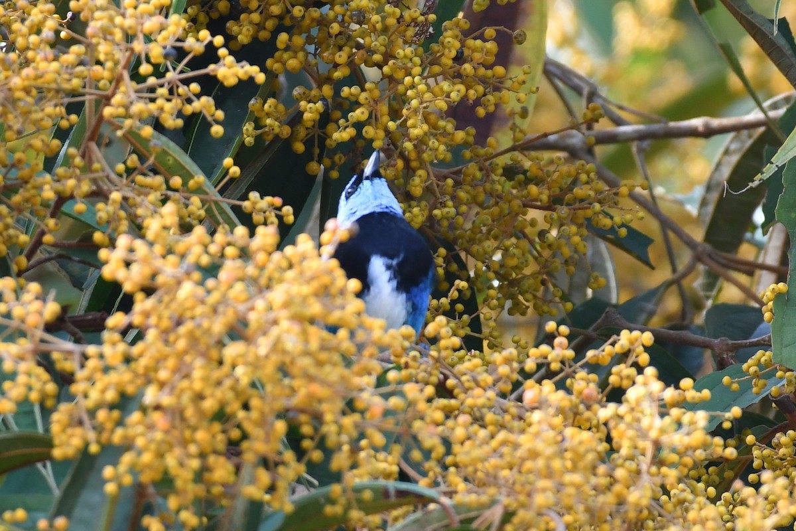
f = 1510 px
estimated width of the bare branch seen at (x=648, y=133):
0.7 cm
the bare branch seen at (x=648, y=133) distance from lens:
74.3 cm
